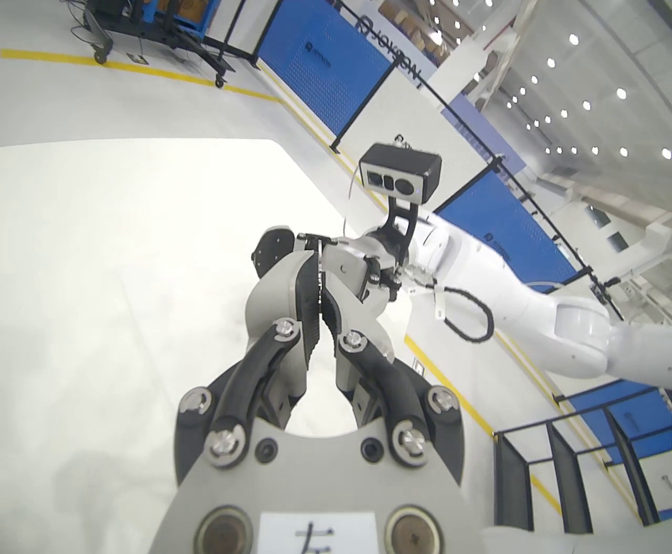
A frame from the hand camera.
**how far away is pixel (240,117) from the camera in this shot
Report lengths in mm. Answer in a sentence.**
Pixel (240,117) is at a depth of 2107 millimeters.

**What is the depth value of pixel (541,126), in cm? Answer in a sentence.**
The camera sees pixel (541,126) at a depth of 443.1 centimeters.

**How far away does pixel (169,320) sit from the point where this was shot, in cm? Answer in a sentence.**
From the viewpoint of this photo, pixel (169,320) is 27.1 centimeters away.

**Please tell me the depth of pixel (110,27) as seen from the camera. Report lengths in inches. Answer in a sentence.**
Pixel (110,27) has a depth from the camera of 56.6 inches.

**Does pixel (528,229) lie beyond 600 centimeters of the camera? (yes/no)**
No

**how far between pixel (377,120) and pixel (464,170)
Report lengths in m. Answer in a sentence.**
Measured in 3D, the distance from pixel (377,120) to pixel (464,170) is 1.127 meters.

